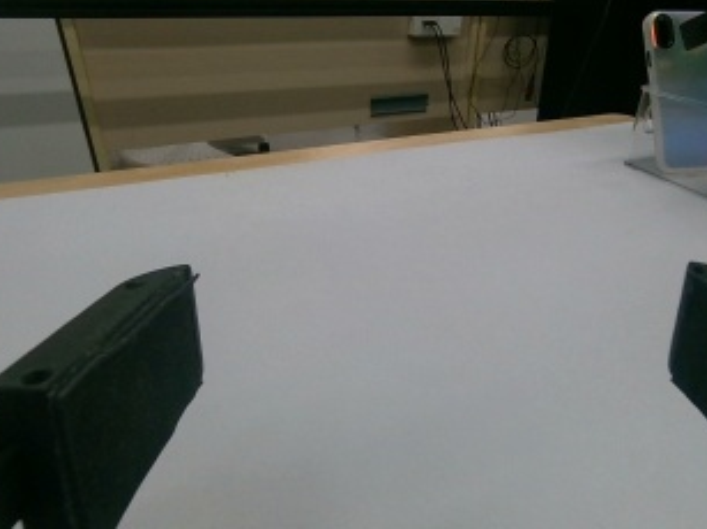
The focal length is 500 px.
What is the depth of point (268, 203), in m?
0.37
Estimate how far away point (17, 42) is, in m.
1.09
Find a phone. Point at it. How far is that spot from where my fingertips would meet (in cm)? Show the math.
Where the fingertips would meet: pixel (423, 286), depth ≈ 11.4 cm
Phone: pixel (682, 70), depth ≈ 44.3 cm
Ahead = object depth − fingertip depth = 44.3 − 11.4 = 32.9 cm
Right of the fingertips ≈ 26.0 cm
Down from the fingertips ≈ -17.1 cm
Straight-line distance = √(ahead² + right² + down²) = √(32.9² + 26.0² + (-17.1)²) = 45.3 cm
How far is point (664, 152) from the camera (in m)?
0.44
